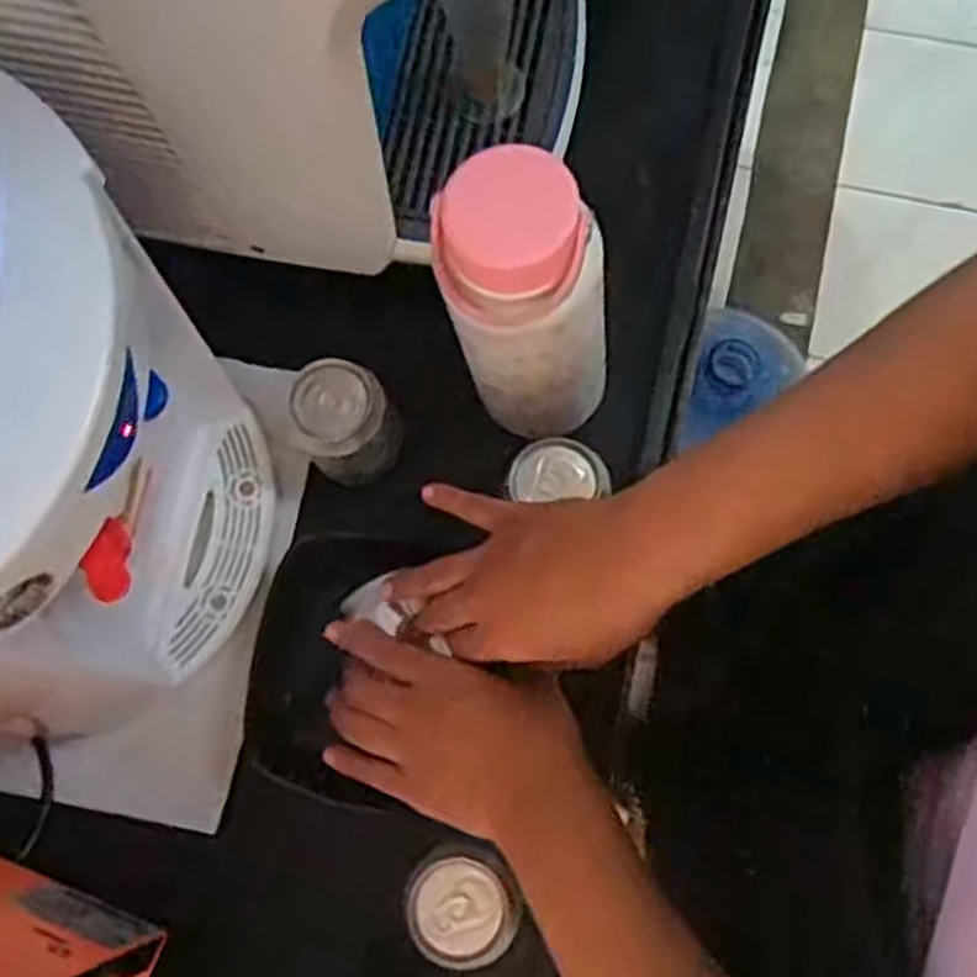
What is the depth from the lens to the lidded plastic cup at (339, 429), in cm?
64.6
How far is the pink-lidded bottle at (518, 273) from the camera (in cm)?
57.6
